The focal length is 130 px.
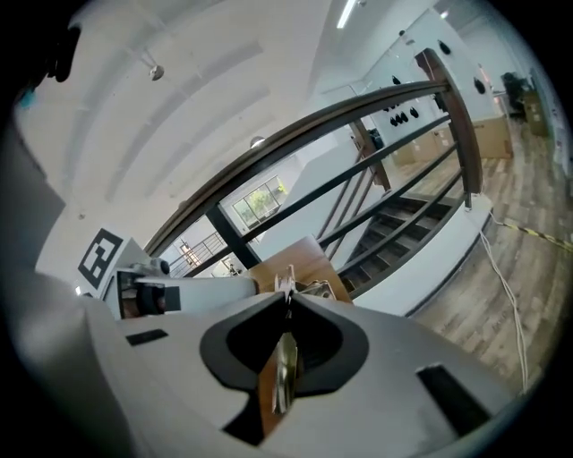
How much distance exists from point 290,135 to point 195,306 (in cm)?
46.7

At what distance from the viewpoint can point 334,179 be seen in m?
0.45

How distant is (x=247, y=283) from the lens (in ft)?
0.37

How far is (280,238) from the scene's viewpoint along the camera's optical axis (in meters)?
2.05

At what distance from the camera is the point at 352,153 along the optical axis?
5.979 ft

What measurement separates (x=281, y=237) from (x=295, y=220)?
340 mm

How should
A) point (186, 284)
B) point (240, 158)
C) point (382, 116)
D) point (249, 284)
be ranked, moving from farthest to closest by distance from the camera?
1. point (382, 116)
2. point (240, 158)
3. point (249, 284)
4. point (186, 284)

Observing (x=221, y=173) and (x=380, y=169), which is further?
(x=380, y=169)

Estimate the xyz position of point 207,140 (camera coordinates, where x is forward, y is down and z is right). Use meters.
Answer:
(3.481, -2.720, -2.569)

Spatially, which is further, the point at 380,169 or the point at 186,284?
the point at 380,169

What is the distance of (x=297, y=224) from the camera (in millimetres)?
2005

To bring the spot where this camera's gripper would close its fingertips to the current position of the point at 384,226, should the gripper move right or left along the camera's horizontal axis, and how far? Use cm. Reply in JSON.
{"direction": "right", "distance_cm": 144.5}

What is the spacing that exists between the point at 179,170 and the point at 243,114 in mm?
2812

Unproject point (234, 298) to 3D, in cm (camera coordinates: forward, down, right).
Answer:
(10.1, 6.1, -4.5)

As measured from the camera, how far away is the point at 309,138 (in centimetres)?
39.9

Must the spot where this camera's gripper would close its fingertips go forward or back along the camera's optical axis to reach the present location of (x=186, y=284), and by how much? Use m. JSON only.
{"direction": "back", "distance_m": 0.019}

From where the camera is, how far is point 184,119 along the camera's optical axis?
2275 mm

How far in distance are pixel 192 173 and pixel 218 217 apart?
5.56 meters

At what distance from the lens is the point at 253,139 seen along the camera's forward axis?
3269 millimetres

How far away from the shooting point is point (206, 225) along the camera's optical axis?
6112mm

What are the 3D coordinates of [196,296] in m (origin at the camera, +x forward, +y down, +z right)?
(0.087, 0.056, -0.072)

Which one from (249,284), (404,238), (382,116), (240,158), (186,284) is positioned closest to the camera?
(186,284)

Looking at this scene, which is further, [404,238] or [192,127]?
[192,127]

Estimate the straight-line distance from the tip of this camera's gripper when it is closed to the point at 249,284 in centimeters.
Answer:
2.9

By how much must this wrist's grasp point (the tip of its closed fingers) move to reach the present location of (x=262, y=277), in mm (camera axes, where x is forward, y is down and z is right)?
(173, 60, -48)

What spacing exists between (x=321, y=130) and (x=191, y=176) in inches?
229.37

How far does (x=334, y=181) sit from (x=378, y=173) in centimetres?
199.2
